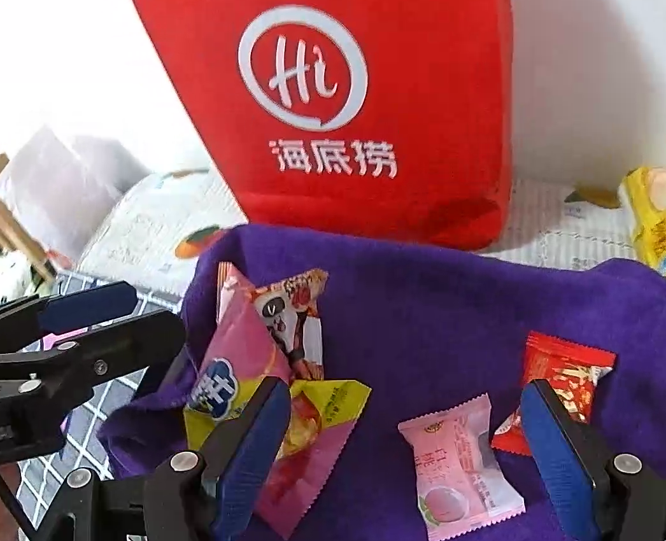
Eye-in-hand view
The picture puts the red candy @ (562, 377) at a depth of 0.183 meters.
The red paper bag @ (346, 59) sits 0.188 meters from the camera.
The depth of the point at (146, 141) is 0.490 meters.
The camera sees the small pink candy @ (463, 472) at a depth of 0.169 meters.
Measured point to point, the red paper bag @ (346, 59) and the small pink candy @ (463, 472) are 0.222 meters apart.
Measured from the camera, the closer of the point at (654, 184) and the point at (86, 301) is the point at (86, 301).
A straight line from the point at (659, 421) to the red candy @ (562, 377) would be 0.063 meters long.
